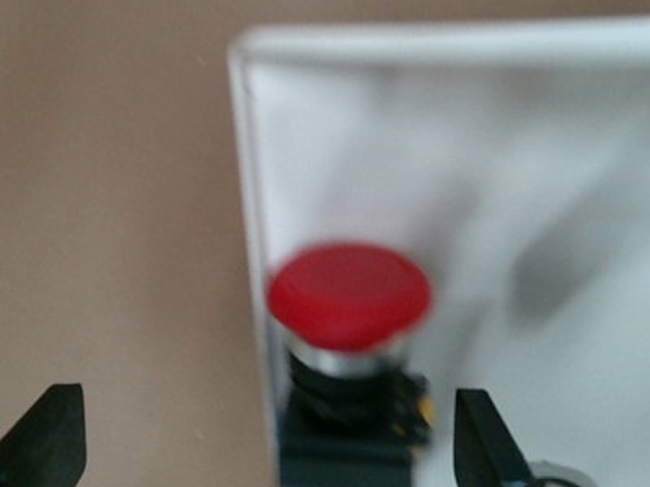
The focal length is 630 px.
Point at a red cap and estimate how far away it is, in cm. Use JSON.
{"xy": [351, 297], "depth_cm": 18.2}
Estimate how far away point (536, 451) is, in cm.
27.1
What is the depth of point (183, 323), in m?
0.34
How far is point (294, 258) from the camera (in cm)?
20.3
